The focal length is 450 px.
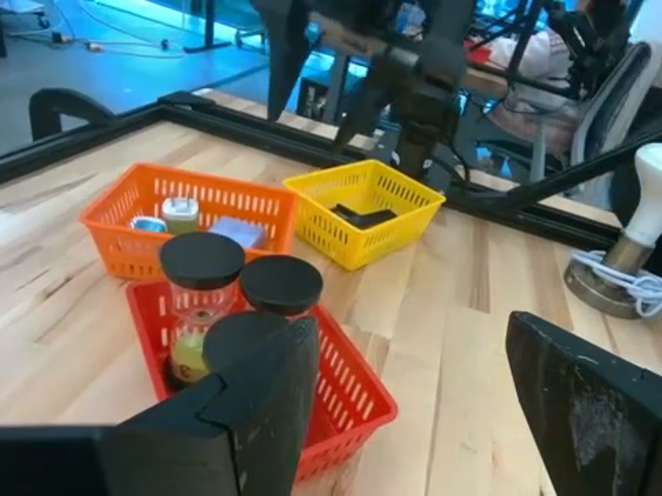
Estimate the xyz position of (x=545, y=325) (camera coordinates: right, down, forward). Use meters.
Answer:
(0.046, 0.017, 0.091)

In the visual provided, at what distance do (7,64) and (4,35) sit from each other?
21.44 inches

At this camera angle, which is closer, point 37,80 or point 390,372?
point 390,372

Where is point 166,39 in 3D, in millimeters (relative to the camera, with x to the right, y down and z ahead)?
(-1397, -1790, 3987)

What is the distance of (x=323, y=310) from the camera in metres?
0.303

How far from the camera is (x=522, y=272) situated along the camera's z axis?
50.3cm

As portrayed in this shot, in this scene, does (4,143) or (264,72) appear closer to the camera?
(4,143)

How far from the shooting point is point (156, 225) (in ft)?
1.302

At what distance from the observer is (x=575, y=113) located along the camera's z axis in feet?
5.853

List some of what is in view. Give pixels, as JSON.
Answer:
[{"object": "black rectangle", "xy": [373, 218]}]

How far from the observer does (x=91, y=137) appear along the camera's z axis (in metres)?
0.557

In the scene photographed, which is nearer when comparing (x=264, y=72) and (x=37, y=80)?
(x=37, y=80)

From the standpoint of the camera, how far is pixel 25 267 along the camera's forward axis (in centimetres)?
37.3

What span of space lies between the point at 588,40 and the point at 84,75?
9.848 feet

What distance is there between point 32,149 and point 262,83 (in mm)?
3461

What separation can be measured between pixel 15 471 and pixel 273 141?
641 mm

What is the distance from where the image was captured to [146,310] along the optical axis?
29.6 centimetres

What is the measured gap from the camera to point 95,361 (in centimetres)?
31.1
